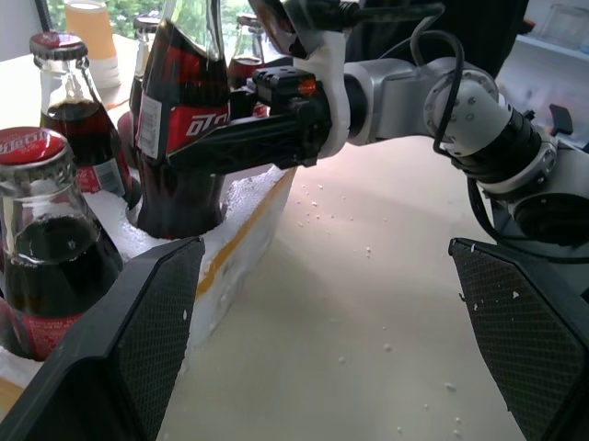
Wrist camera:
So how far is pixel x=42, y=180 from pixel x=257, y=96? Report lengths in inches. ~6.1in
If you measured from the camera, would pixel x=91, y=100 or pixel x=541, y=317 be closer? pixel x=541, y=317
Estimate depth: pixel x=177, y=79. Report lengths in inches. ~7.3in
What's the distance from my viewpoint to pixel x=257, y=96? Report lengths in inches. ~9.8in
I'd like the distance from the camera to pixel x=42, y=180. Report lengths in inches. ~5.1in
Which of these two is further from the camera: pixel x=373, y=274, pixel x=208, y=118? pixel x=373, y=274
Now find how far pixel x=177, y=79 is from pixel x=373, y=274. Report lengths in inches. ~9.8in
